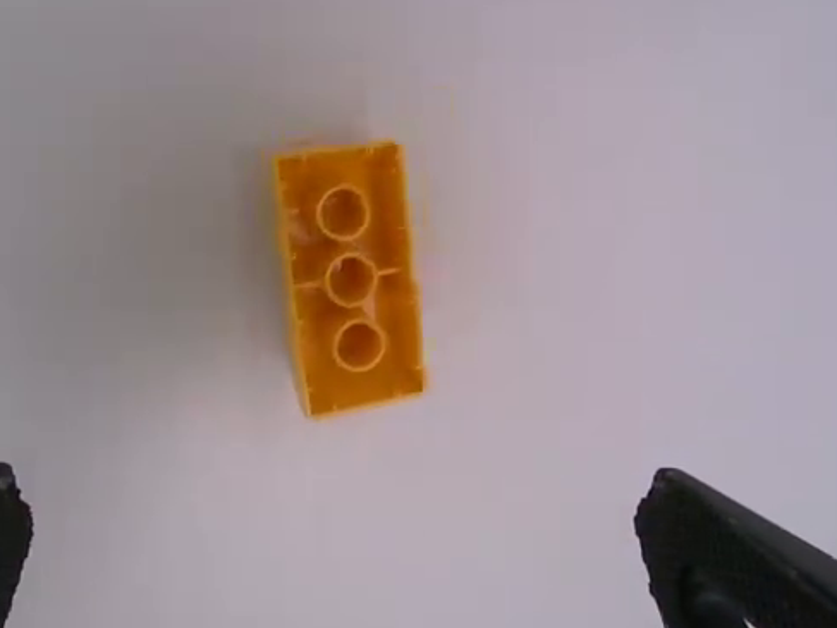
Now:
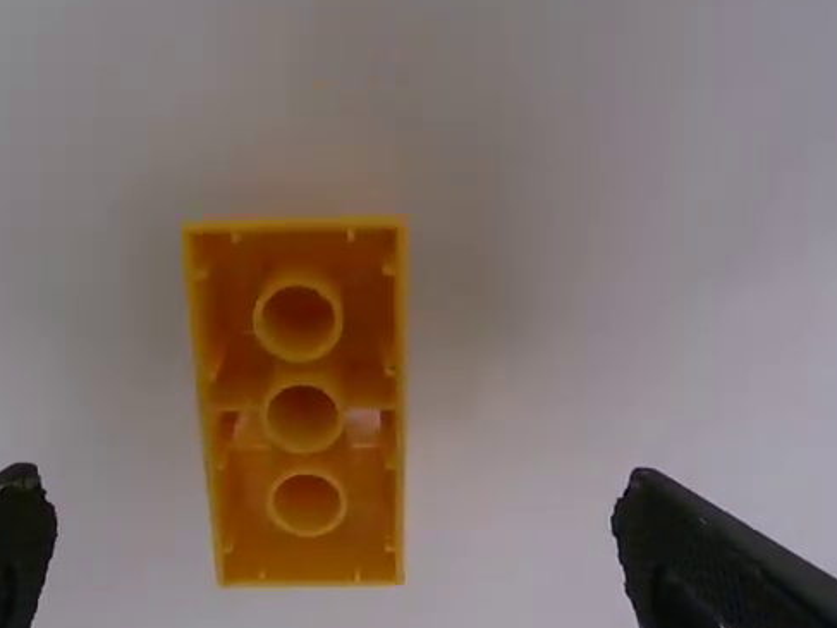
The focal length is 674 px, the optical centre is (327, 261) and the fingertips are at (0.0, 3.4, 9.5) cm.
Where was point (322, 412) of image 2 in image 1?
[364, 275]
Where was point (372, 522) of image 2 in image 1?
[402, 351]
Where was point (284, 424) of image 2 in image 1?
[340, 287]
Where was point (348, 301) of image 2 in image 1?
[372, 196]
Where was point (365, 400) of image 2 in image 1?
[389, 264]
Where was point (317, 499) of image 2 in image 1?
[366, 343]
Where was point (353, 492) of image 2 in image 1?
[388, 332]
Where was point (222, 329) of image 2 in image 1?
[297, 224]
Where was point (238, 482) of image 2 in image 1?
[311, 343]
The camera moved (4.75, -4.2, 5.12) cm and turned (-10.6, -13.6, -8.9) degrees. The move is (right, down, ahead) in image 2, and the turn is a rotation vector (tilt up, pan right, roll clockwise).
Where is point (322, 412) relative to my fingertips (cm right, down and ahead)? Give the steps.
Match in image 1: (364, 275)
Lens distortion: small
With the camera's turn undone = (364, 275) rotated by (10.6, 13.6, 8.9) degrees = (538, 166)
Disparity in y = 166 - 412 = -246 px
Pixels from centre = 166 - 261 = -95 px
Depth = (focal length * move down - pixels from centre * move ahead) / disparity = (674 * (-4.2) - (-95) * 5.12) / (-246) = (-2830.8 - (-486.4)) / (-246) = -2344.4 / (-246) = 9.5 cm
Right of the camera = (x - centre x) * depth / focal length = (322 - 327) * 9.5 / 674 = -0.1 cm
Down from the camera = (y - centre y) * depth / focal length = (412 - 261) * 9.5 / 674 = 2.1 cm
From the fingertips = (right, down, depth) - fingertips = (-0.1, 2.1, 9.5) - (0.0, 3.4, 9.5) = (-0.1, -1.3, 0.0) cm
Between the fingers? maybe
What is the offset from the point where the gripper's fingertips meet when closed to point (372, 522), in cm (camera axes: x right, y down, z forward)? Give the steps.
Match in image 1: (402, 351)
Lens distortion: small
With the camera's turn undone = (402, 351) rotated by (10.6, 13.6, 8.9) degrees = (564, 251)
Disparity in y = 251 - 522 = -271 px
Pixels from centre = 251 - 261 = -10 px
Depth = (focal length * move down - pixels from centre * move ahead) / disparity = (674 * (-4.2) - (-10) * 5.12) / (-271) = (-2830.8 - (-51.2)) / (-271) = -2779.6 / (-271) = 10.3 cm
Right of the camera = (x - centre x) * depth / focal length = (372 - 327) * 10.3 / 674 = 0.7 cm
Down from the camera = (y - centre y) * depth / focal length = (522 - 261) * 10.3 / 674 = 4.0 cm
From the fingertips = (right, down, depth) - fingertips = (0.7, 4.0, 10.3) - (0.0, 3.4, 9.5) = (0.7, 0.6, 0.8) cm
Between the fingers? yes
